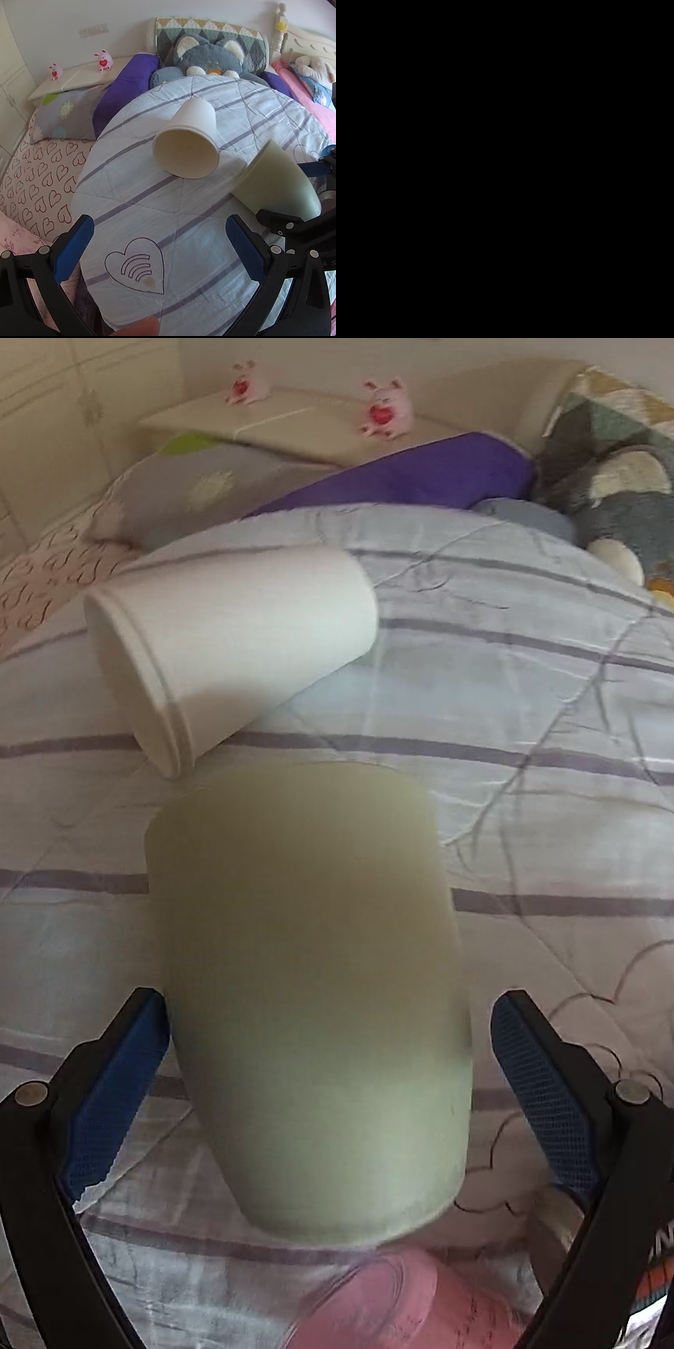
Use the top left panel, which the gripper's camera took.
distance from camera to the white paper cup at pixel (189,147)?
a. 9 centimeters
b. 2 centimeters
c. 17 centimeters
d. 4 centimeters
c
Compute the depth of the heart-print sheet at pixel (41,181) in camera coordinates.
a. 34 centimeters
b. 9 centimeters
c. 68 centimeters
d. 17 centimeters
c
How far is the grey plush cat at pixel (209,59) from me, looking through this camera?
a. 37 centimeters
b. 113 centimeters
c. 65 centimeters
c
